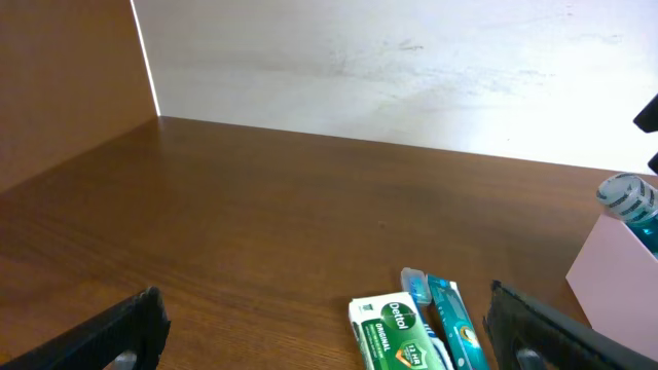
Which direction in the picture, left or right, would the teal mouthwash bottle at pixel column 627, row 194 travel if it were pushed directly away from the gripper? Answer in JSON. Answer: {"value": "right"}
Which side should I shove the teal mouthwash bottle at pixel column 627, row 194 from, right or left, so it slides out of the frame across the closer side edge? Answer in JSON. Answer: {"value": "left"}
